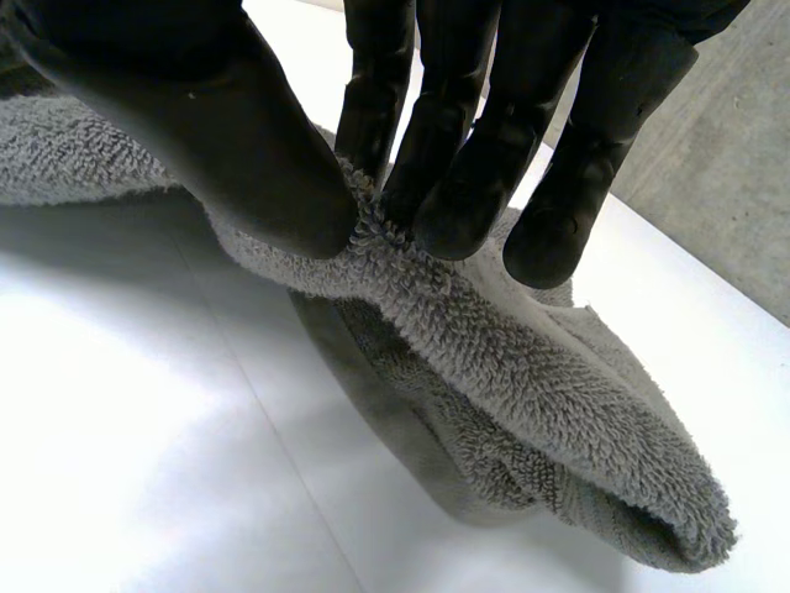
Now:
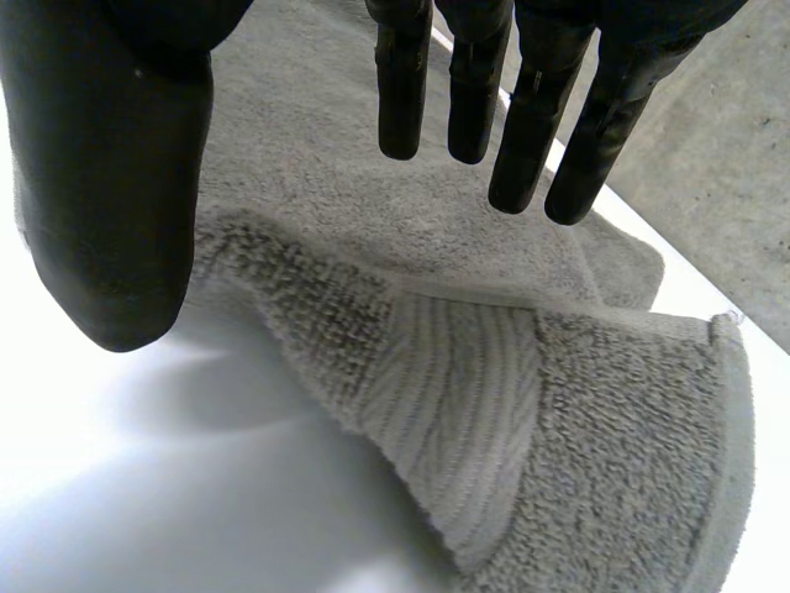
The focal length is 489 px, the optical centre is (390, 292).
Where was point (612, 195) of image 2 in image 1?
[639, 220]
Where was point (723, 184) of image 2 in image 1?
[762, 202]
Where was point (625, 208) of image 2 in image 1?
[655, 234]
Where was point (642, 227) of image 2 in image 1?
[677, 255]
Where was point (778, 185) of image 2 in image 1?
out of view
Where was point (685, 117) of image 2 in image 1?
[711, 135]
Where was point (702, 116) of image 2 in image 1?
[730, 132]
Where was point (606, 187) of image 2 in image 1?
[631, 212]
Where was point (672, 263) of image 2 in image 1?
[714, 293]
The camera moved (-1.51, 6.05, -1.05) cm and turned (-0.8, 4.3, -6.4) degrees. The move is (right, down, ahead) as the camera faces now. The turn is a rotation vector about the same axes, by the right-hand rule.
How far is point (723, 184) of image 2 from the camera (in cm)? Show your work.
In image 1: (762, 202)
Lens distortion: small
Corrected for the turn = (762, 202) rotated by (0.8, -4.3, 6.4) degrees = (715, 238)
Shift in y = 238 - 184 = 54 px
Pixels from centre = 238 - 292 = -54 px
Depth = (focal length · move down - pixels from centre · move ahead) / shift = (489 · 6.05 - (-54) · (-1.05)) / 54 = (2958.45 - 56.7) / 54 = 2901.75 / 54 = 53.7 cm
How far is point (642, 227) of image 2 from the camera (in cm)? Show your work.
In image 1: (677, 255)
Lens distortion: small
Corrected for the turn = (677, 255) rotated by (0.8, -4.3, 6.4) degrees = (632, 279)
Shift in y = 279 - 227 = 52 px
Pixels from centre = 279 - 292 = -13 px
Depth = (focal length · move down - pixels from centre · move ahead) / shift = (489 · 6.05 - (-13) · (-1.05)) / 52 = (2958.45 - 13.65) / 52 = 2944.8 / 52 = 56.6 cm
